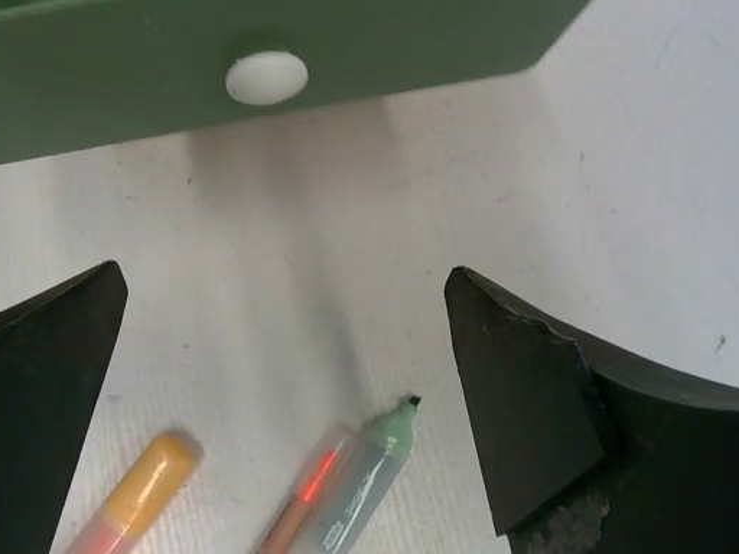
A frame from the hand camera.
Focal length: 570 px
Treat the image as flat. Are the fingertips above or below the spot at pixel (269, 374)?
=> above
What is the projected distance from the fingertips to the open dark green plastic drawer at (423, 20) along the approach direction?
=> 5.0 cm
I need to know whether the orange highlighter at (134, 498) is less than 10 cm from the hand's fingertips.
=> no
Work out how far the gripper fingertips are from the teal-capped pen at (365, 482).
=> 18.0 cm
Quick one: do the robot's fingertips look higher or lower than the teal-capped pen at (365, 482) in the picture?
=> higher
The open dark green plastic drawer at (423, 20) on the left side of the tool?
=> no
